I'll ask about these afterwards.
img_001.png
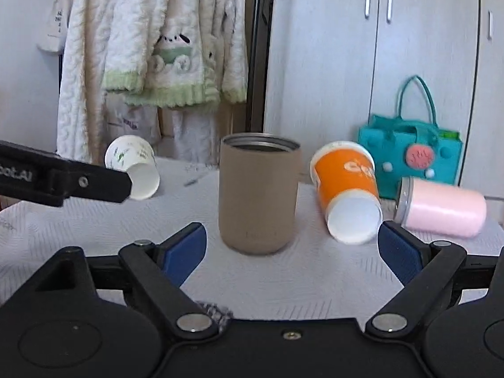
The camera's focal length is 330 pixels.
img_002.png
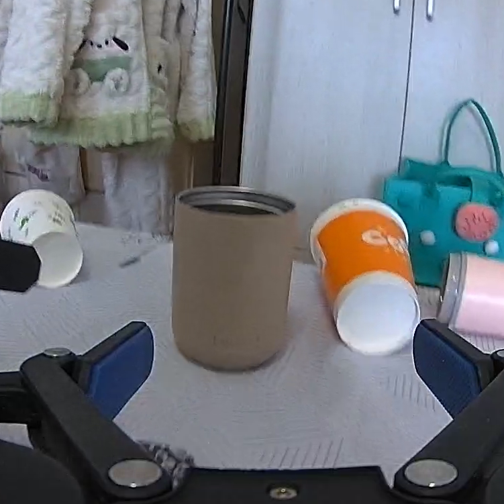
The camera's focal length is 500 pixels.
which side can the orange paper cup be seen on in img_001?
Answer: Right.
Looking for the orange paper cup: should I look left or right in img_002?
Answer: Right.
